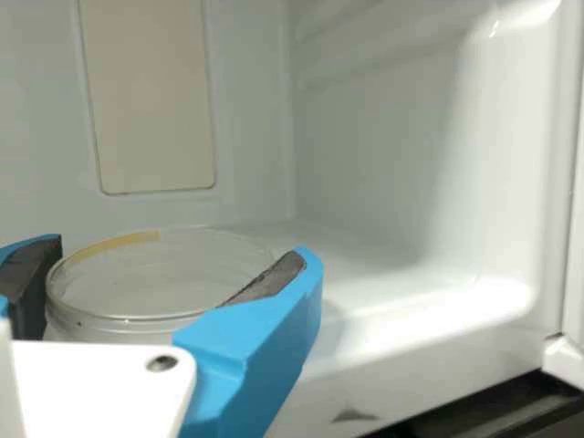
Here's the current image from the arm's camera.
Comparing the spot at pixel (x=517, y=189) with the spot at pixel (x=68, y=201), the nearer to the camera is the spot at pixel (x=517, y=189).
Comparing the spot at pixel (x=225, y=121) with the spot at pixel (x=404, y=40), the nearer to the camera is the spot at pixel (x=404, y=40).
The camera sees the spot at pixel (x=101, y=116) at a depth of 0.32 m.
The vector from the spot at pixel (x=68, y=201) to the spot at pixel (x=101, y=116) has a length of 0.07 m.
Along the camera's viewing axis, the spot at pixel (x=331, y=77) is 0.31 m out.
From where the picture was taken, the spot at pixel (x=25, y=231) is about 0.31 m away.
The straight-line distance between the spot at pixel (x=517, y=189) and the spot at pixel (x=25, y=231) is 0.33 m.
